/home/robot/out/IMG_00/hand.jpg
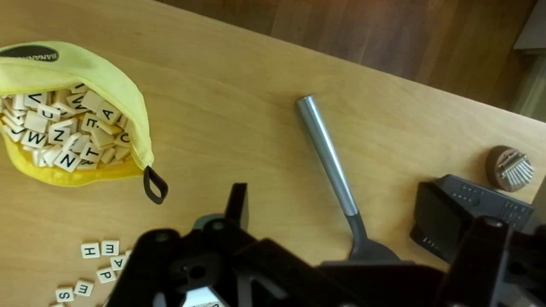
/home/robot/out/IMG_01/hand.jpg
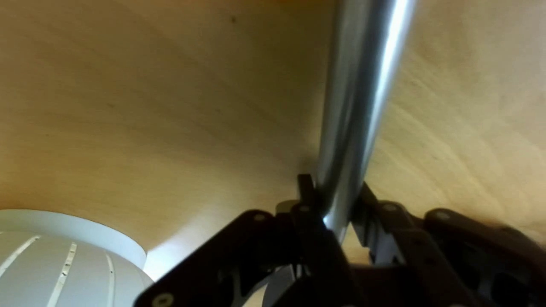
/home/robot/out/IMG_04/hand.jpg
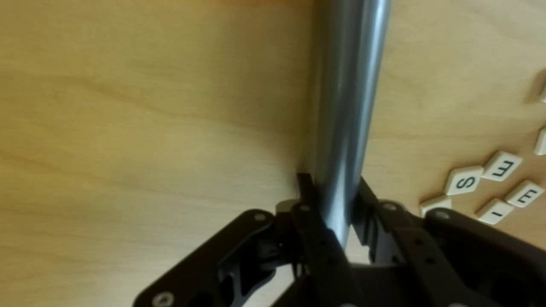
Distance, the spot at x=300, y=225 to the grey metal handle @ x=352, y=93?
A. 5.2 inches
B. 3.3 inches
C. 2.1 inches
C.
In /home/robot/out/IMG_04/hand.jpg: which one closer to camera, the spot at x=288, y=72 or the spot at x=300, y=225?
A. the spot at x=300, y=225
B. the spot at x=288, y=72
A.
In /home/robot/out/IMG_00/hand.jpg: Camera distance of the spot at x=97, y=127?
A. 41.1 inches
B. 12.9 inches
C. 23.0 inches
B.
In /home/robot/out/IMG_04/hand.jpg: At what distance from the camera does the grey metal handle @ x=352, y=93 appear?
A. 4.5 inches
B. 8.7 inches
A.
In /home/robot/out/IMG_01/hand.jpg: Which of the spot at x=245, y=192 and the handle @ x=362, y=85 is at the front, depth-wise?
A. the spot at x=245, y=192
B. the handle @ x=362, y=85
B.
